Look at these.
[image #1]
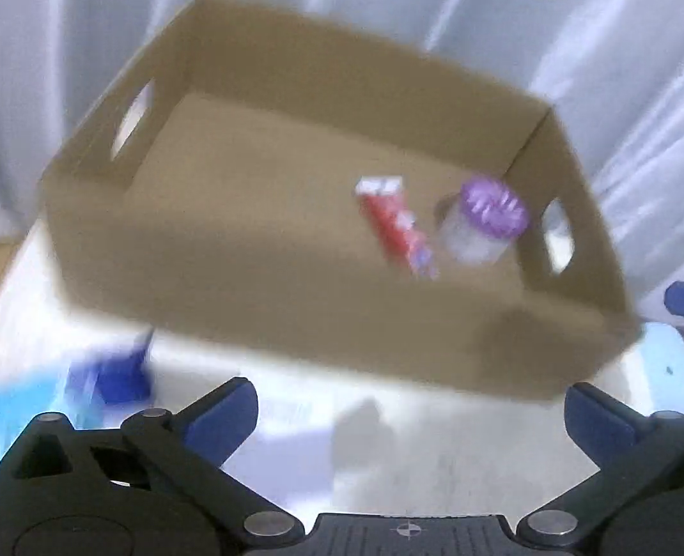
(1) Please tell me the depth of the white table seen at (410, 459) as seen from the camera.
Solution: roughly 29 centimeters
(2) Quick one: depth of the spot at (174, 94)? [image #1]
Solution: roughly 41 centimeters
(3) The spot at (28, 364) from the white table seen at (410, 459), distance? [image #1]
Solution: roughly 26 centimeters
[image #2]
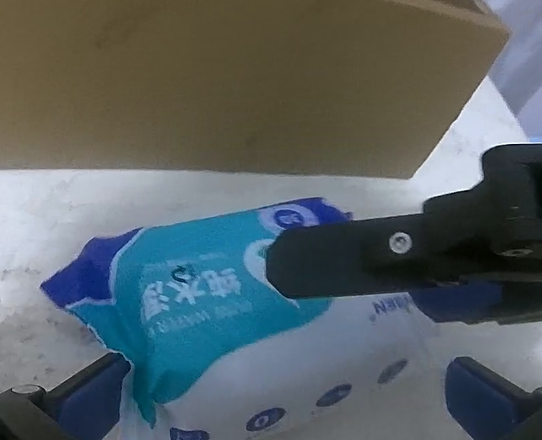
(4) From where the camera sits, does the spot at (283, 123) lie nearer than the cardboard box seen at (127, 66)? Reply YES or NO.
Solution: NO
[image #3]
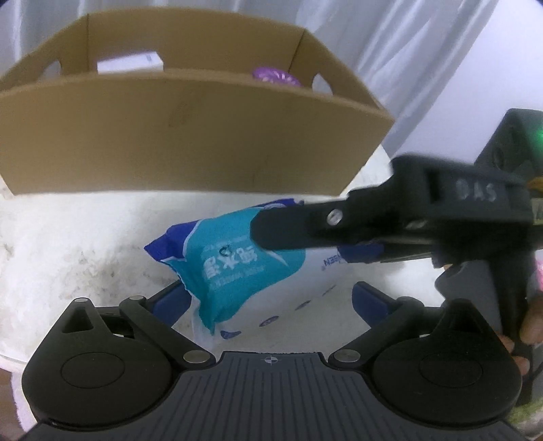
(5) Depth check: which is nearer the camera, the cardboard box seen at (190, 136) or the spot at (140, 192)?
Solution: the cardboard box seen at (190, 136)
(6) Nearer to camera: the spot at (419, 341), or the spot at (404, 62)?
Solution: the spot at (419, 341)
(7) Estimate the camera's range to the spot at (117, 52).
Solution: roughly 28 centimeters
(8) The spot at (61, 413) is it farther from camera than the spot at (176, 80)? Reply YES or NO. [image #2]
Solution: NO
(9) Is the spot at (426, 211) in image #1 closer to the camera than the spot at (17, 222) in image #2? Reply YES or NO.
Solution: NO
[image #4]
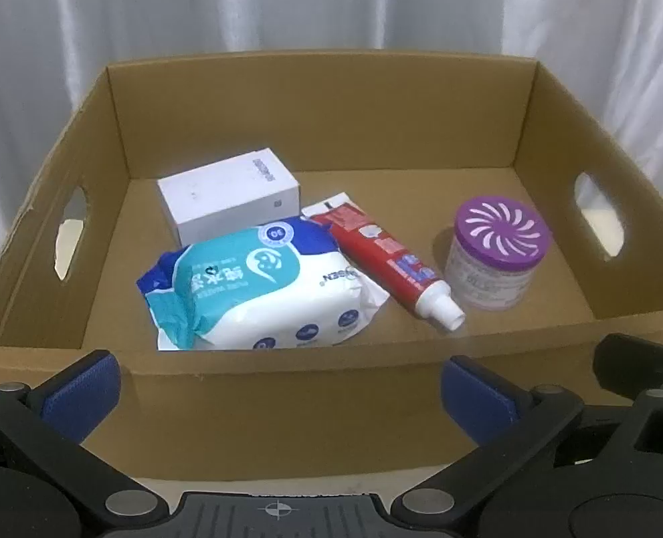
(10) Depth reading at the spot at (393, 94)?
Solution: roughly 41 centimeters
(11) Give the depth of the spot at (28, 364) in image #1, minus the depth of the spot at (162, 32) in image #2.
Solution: 7 centimeters
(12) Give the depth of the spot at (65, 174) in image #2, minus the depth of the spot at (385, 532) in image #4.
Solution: 19 centimeters
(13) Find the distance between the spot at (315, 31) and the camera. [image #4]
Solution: roughly 44 centimeters
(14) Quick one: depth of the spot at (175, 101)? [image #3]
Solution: roughly 15 centimeters
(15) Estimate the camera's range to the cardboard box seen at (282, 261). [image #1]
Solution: roughly 25 centimeters
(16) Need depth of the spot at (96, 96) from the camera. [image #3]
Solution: roughly 12 centimeters
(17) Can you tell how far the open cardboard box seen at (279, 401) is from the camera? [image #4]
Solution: roughly 20 centimeters
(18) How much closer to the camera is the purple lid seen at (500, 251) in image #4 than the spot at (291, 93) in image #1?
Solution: 13 centimeters
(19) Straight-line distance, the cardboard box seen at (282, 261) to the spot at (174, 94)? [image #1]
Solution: roughly 26 centimeters
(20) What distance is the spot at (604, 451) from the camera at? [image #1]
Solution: roughly 9 centimeters
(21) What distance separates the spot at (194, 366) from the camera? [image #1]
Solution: roughly 29 centimeters
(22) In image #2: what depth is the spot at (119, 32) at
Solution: roughly 19 centimeters
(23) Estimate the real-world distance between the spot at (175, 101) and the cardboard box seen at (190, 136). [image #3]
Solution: roughly 3 centimeters
